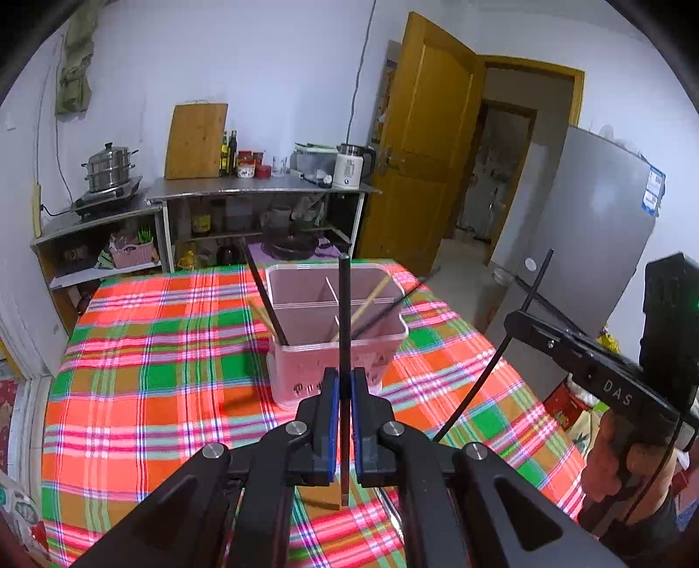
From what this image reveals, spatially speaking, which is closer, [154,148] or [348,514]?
[348,514]

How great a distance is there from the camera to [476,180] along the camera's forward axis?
313.8cm

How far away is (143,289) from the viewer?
1.392 feet

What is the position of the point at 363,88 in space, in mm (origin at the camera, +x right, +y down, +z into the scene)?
(114, -1439, 1347)

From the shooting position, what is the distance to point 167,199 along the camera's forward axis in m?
0.881

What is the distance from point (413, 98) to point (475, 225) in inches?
109.59

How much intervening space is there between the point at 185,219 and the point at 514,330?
5.065 ft

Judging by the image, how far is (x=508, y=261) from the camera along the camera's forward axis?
2637 mm

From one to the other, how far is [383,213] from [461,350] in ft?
4.450

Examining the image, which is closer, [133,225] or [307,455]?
[307,455]

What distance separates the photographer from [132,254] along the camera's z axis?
35.39 inches

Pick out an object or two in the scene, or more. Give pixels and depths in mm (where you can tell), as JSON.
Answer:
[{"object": "black chopstick", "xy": [344, 306], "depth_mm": 106}, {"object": "white kettle", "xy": [350, 168], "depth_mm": 1236}, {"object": "pink divided utensil holder", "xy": [306, 349], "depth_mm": 249}, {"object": "steamer pot", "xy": [109, 168]}, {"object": "wooden cutting board", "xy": [195, 142], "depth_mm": 1080}, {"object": "plaid tablecloth", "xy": [153, 349], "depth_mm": 313}]

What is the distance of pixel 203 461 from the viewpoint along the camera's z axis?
0.058 metres

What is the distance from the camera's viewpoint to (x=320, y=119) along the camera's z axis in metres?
1.386

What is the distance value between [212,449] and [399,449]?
0.181 feet

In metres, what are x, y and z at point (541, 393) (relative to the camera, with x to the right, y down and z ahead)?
(0.940, 0.422, 0.989)

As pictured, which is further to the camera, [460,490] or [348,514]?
[348,514]

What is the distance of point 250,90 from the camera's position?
1075 mm
